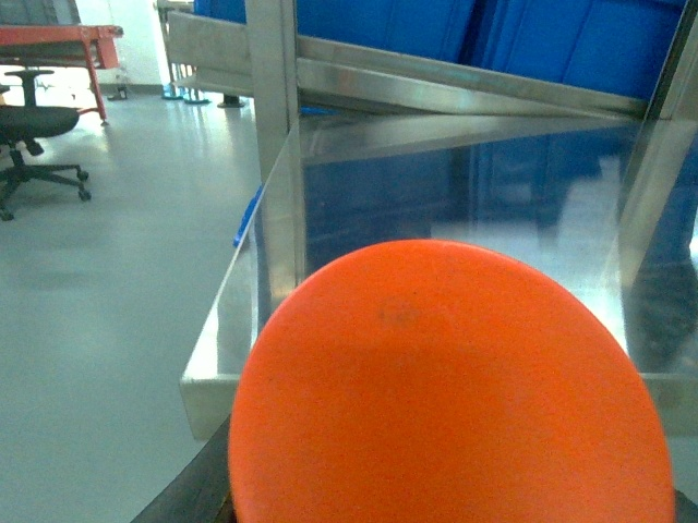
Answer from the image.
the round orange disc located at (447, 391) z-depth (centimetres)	6.2
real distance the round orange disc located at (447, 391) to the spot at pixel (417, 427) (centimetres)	0.7
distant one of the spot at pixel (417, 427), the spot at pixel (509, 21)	spot at pixel (509, 21)
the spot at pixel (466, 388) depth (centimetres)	6.2
